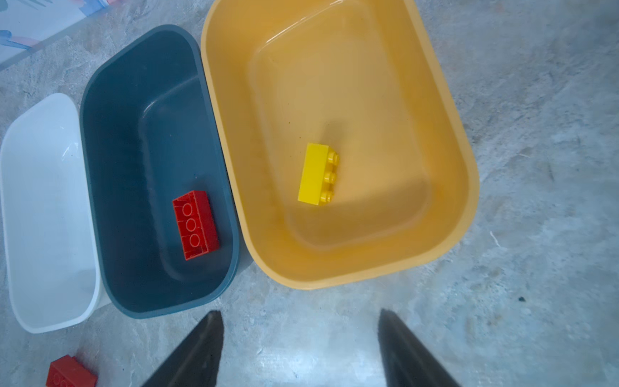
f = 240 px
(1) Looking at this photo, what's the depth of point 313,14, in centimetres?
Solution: 23.7
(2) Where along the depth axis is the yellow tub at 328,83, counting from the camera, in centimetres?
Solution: 23.5
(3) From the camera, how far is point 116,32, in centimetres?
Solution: 33.4
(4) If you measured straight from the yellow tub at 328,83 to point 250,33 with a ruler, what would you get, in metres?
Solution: 0.093
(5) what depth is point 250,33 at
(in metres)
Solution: 0.237
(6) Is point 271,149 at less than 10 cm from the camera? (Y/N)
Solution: N
